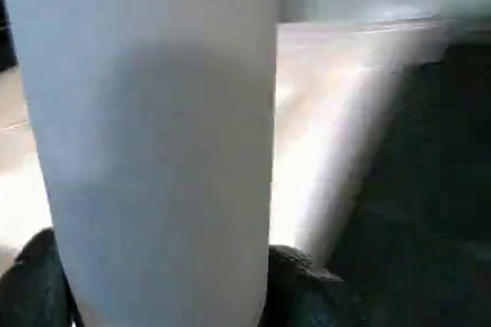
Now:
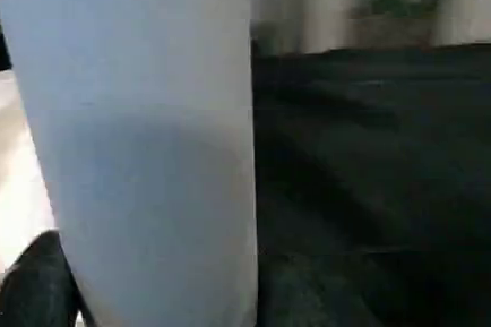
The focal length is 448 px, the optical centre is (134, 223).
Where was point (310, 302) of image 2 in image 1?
on the gripper
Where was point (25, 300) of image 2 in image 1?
on the gripper
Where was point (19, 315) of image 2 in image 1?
on the gripper
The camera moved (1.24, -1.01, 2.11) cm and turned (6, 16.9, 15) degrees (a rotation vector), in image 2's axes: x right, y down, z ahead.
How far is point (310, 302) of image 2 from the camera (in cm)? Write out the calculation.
Same point in image 1: it moves with the camera, so can't triangulate
Depth by eye ≈ 6.3 cm
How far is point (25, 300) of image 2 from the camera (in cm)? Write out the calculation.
Same point in image 1: it moves with the camera, so can't triangulate
Depth by eye ≈ 6.3 cm
